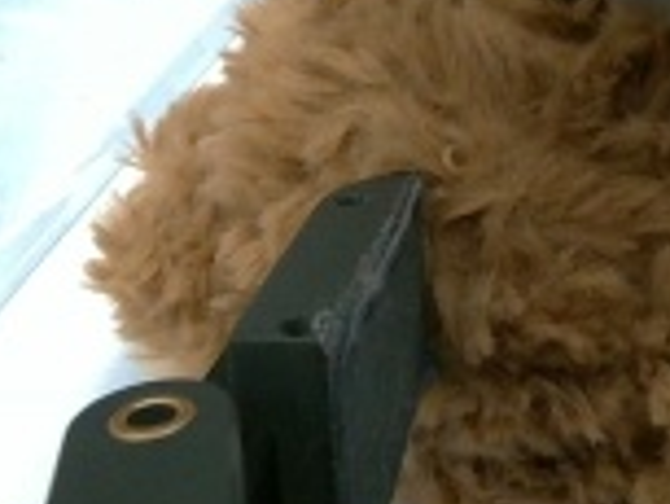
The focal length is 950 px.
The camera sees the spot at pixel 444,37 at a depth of 0.10 m.
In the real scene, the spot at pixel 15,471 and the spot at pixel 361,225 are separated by 0.13 m, point to point.
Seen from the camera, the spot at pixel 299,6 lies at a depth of 0.11 m.
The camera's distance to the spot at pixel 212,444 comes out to 0.07 m.
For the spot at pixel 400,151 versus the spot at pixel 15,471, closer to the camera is the spot at pixel 400,151.
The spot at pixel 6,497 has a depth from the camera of 0.20 m.
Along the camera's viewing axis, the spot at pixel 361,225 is 0.09 m out.
